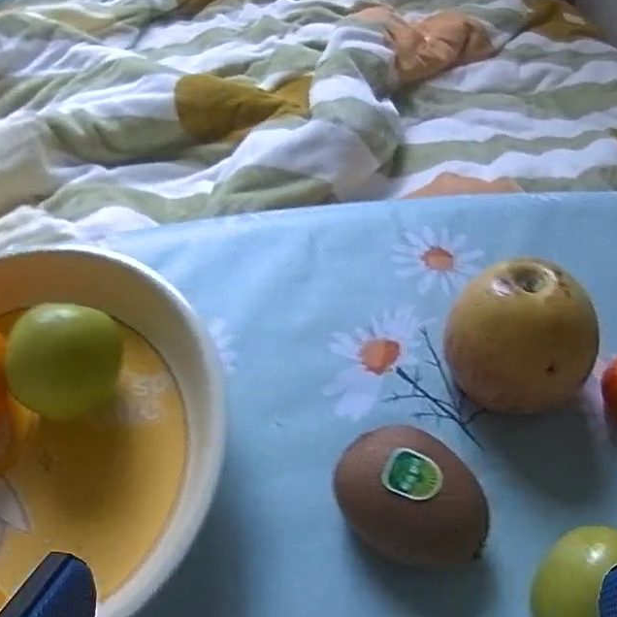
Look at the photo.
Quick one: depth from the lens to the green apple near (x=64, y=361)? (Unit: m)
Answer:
0.217 meters
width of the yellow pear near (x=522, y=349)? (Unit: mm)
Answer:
69 millimeters
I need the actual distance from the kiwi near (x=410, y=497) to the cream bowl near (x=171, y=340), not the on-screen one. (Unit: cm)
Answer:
12.6 centimeters
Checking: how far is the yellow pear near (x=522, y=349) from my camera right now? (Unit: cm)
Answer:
23.8 centimeters
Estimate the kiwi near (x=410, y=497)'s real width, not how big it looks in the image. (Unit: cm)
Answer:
6.4 centimeters
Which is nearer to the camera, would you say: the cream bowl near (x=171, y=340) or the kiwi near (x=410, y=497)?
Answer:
The kiwi
